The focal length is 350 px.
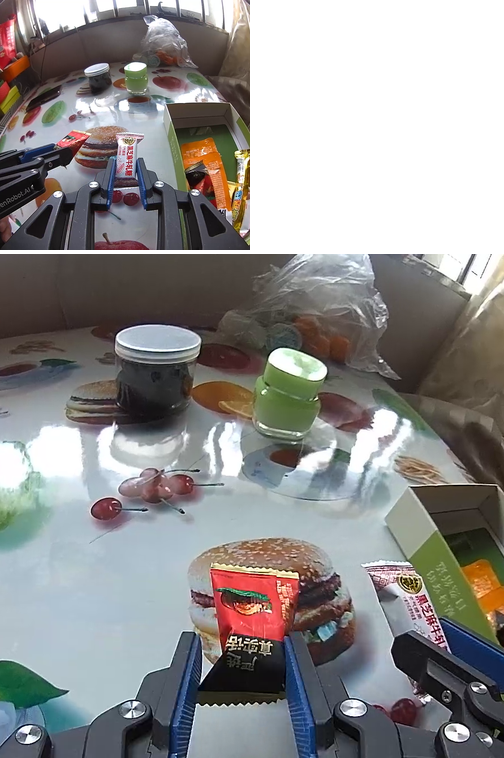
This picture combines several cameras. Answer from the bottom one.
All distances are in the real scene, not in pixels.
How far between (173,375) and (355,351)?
0.262 metres

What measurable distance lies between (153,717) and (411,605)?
0.402 ft

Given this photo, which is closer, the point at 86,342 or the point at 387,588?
the point at 387,588

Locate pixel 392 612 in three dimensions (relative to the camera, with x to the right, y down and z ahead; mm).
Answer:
(64, 47, 144)

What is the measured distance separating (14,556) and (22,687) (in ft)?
0.243

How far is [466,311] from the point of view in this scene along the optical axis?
0.559 metres

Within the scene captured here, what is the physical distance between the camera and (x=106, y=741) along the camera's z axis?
5.8 centimetres

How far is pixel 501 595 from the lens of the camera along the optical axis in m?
0.198

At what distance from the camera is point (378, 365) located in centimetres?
41.2

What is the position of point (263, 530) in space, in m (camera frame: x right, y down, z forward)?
(0.007, 0.015, 0.214)

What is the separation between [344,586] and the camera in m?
0.200

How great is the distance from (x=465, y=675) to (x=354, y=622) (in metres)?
0.084

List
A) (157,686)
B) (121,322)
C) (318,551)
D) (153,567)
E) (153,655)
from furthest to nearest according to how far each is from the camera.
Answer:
(121,322) → (318,551) → (153,567) → (153,655) → (157,686)

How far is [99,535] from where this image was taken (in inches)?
7.20

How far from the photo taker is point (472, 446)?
1.834ft

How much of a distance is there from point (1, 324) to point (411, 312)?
0.699m

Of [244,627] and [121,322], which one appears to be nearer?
[244,627]

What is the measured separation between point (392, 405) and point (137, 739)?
44.2 centimetres

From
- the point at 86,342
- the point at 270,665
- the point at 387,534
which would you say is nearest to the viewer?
the point at 270,665

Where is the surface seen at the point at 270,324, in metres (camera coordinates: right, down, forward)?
(0.026, -0.235, 0.407)

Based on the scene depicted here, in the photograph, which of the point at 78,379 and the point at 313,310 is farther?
the point at 313,310

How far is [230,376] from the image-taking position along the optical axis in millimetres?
353

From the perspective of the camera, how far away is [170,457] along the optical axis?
241mm
